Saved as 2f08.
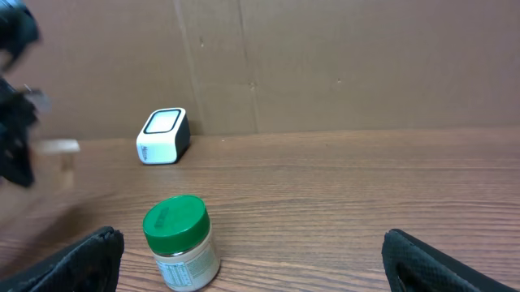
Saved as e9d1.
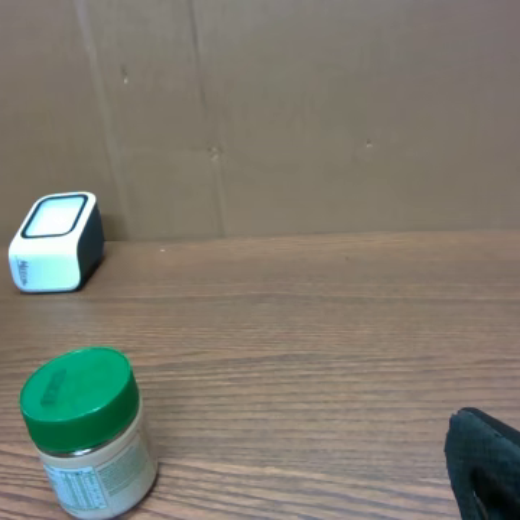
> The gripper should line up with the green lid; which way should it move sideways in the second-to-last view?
Left
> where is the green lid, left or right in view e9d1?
Left
